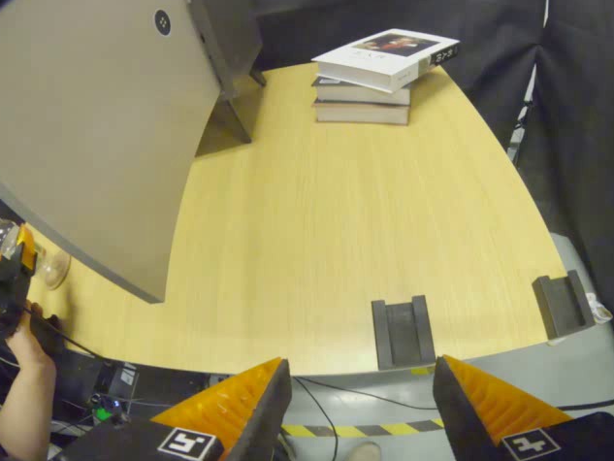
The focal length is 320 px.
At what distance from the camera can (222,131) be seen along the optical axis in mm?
549

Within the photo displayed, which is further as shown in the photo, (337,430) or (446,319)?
(337,430)

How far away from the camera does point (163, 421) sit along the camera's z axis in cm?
8.1

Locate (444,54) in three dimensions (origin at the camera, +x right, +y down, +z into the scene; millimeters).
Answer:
(233, -373, 445)

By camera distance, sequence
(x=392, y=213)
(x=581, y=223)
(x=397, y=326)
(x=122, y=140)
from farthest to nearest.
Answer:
(x=581, y=223), (x=392, y=213), (x=397, y=326), (x=122, y=140)

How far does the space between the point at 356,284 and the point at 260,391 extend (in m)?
0.210

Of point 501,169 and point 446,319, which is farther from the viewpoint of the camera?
point 501,169

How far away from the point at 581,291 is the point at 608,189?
2.473 feet

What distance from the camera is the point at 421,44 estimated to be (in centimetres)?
45.0

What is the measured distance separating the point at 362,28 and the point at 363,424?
134.2cm

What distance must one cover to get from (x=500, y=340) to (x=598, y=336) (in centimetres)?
108.1

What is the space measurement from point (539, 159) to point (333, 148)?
3.042 feet

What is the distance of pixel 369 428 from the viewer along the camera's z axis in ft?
2.611

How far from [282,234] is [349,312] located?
135 mm

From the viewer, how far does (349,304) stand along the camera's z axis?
0.297 meters

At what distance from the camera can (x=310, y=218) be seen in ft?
1.228

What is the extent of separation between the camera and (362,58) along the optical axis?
0.427 m

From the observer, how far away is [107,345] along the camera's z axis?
0.334 m

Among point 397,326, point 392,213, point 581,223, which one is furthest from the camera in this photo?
point 581,223

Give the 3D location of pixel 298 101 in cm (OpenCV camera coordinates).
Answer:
(-2.5, -28.3, 55.7)

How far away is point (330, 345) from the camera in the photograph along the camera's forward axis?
0.275 m

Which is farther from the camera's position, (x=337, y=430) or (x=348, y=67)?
(x=337, y=430)

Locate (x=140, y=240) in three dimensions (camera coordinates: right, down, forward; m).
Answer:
(-0.122, 0.006, 0.204)
